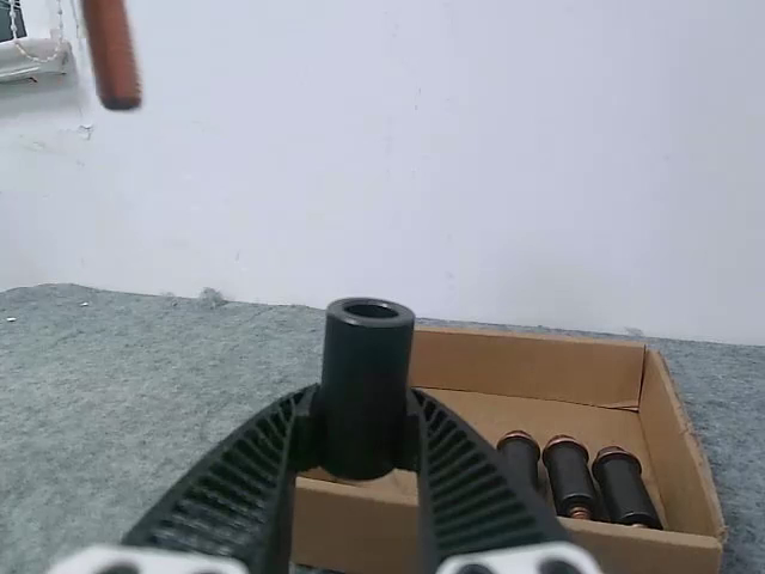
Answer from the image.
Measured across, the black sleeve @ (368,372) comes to 1.9 centimeters.
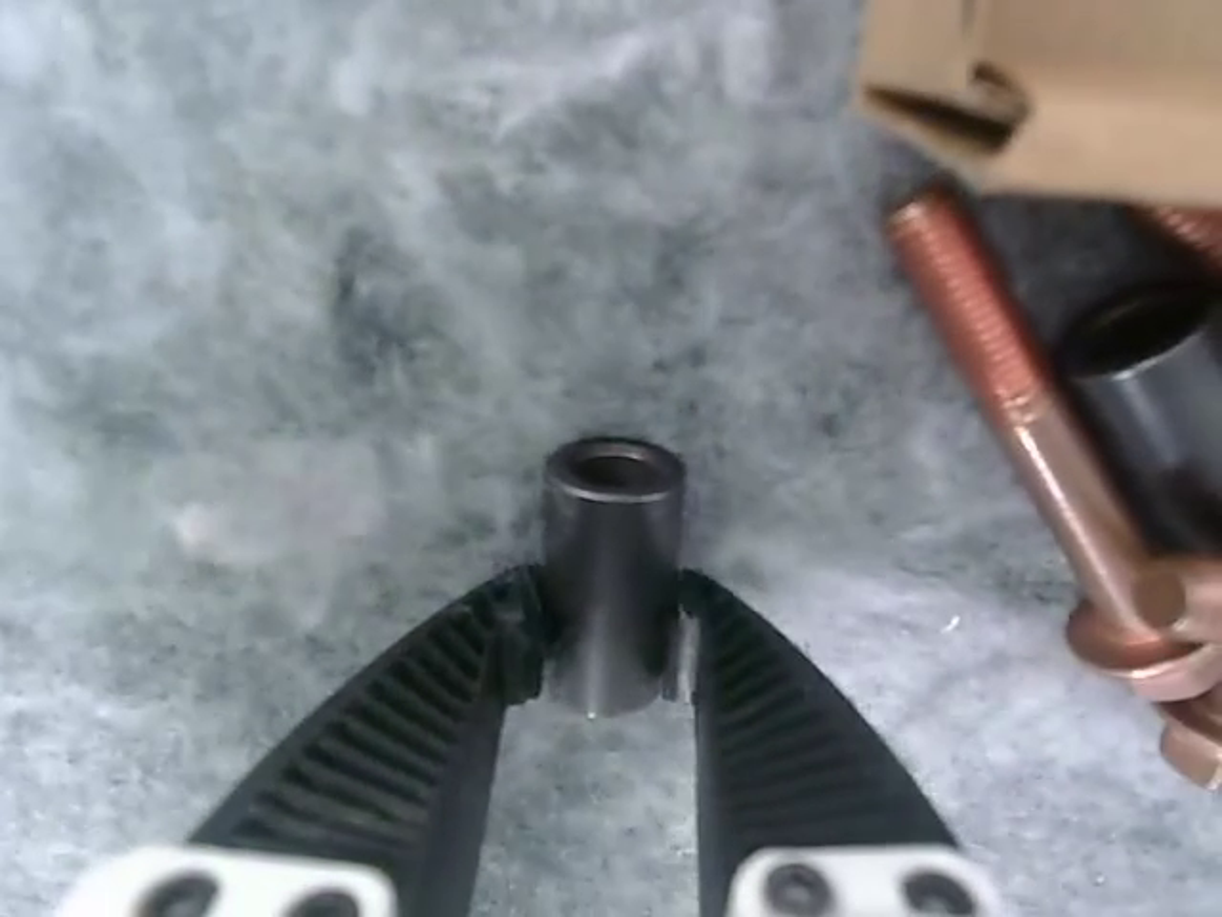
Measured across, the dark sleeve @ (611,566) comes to 1.9 centimeters.
